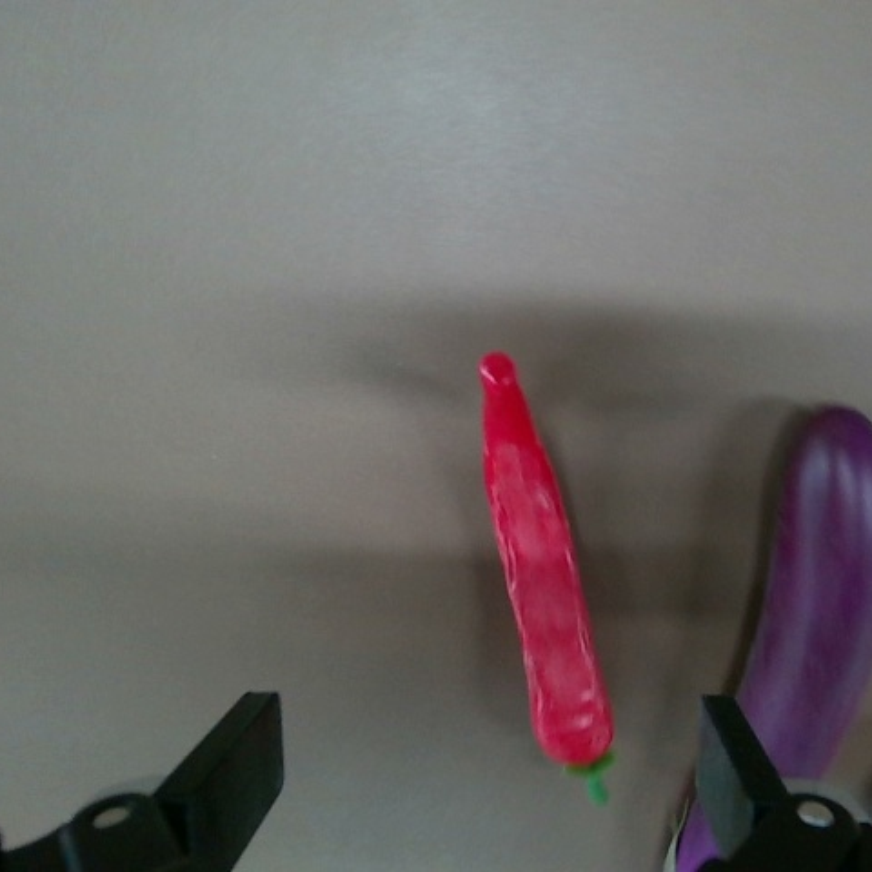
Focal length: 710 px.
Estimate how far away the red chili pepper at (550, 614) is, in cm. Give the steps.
Actual size ≈ 15.4 cm
Edges: (500, 355), (582, 774)
Size in the image = √((582 − 500)² + (774 − 355)²) = 427 px
Depth = focal length × actual size ÷ size in the image = 710 × 15.4 ÷ 427 = 25.6 cm
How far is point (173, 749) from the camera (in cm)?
28.0
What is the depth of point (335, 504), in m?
0.249
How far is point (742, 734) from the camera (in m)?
0.130
